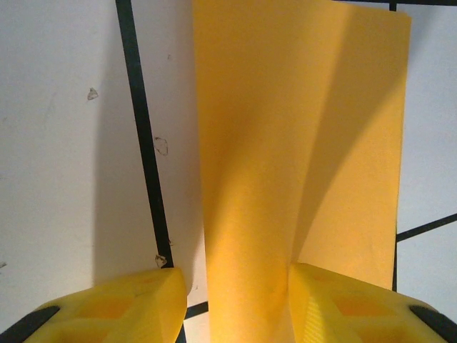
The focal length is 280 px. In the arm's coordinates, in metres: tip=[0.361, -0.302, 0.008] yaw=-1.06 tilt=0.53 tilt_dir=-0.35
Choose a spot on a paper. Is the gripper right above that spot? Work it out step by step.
Paper: pixel (300, 128)
Where the gripper would land: (228, 272)
Error right in the image ≈ 0.027 m
Error up in the image ≈ 0.048 m
Image right, in the arm's axes = (cos(yaw), sin(yaw)) = (cos(-1.06), sin(-1.06)) = (0.489, -0.872)
Image up, in the arm's axes = (-sin(yaw), cos(yaw)) = (0.872, 0.489)
Move = error right × image right + error up × image up = 0.027 × (0.489, -0.872) + 0.048 × (0.872, 0.489) = (0.055, 0.000) m
New position = tip + move = (0.361, -0.302) + (0.055, 0.000) = (0.416, -0.302) m
Distance to move = √(0.055² + 0.000²) = 0.055 m
Lined up (within 0.02 m)? 0.055 ≥ 0.02, so no
